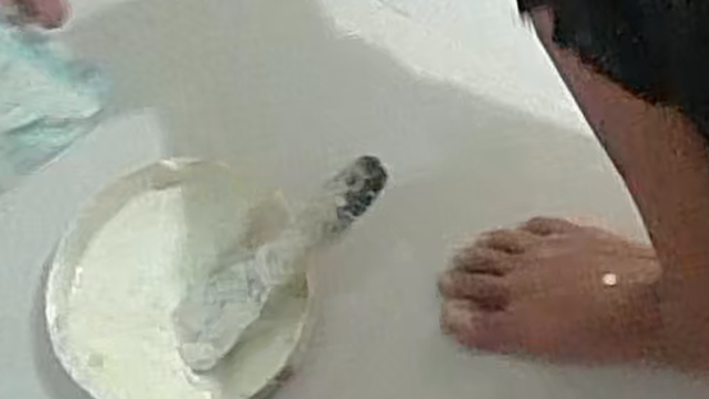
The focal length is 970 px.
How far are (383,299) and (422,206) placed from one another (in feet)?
0.27

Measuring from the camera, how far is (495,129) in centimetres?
77.8

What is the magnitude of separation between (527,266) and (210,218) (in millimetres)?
231

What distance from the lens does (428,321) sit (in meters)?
0.77

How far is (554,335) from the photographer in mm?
661

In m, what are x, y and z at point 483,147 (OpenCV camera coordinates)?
(0.104, -0.042, 0.782)

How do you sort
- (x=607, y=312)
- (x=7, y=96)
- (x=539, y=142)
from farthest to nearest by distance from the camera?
1. (x=539, y=142)
2. (x=607, y=312)
3. (x=7, y=96)

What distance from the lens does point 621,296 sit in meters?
0.64

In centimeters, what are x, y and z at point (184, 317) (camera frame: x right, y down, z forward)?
(-11.9, 8.3, 68.3)

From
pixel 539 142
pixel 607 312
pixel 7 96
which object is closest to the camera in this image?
pixel 7 96

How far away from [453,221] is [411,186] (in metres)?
0.04

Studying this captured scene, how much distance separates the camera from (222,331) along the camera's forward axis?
666 mm

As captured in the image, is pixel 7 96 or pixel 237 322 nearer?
pixel 7 96

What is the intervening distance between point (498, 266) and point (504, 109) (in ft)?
0.48

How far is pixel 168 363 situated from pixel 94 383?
0.05 meters

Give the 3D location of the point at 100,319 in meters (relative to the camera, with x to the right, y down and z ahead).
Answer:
(-0.175, 0.082, 0.670)

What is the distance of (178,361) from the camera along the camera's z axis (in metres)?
0.67

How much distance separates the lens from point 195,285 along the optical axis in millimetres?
689

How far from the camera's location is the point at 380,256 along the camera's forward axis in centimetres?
77.8

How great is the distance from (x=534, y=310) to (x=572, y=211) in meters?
0.13

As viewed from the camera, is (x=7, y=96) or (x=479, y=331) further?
(x=479, y=331)

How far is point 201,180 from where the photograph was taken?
709 millimetres

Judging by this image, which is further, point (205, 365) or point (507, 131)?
point (507, 131)
